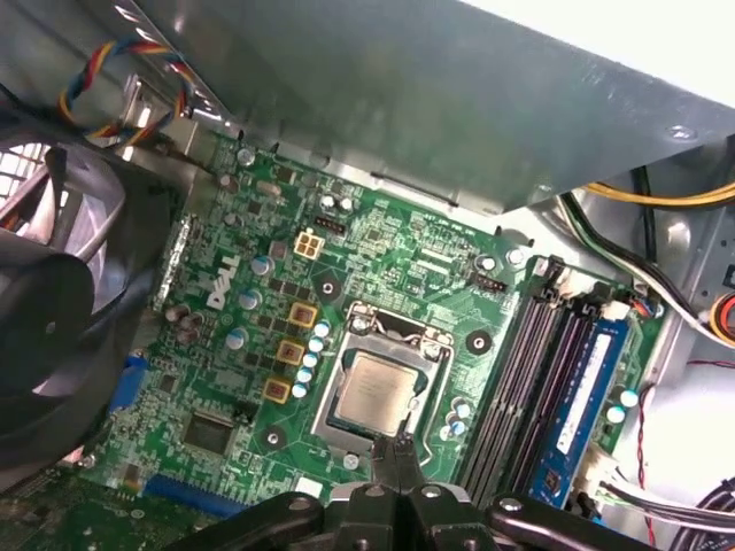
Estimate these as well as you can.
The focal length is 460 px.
d(the surface at (284, 433), the surface at (342, 209)): 0.11 meters.
viewer distance to the surface at (258, 161): 0.21 meters.
direct distance the surface at (697, 181)–the surface at (258, 161): 0.22 meters.
the surface at (697, 181) depth from viewpoint: 0.23 meters.
lens-to-surface at (644, 158) distance: 0.10 meters.
camera range to the surface at (284, 433): 0.21 meters.
the surface at (32, 456) camera range: 0.13 meters.
3D dist the surface at (407, 289) to the surface at (32, 456): 0.15 meters.
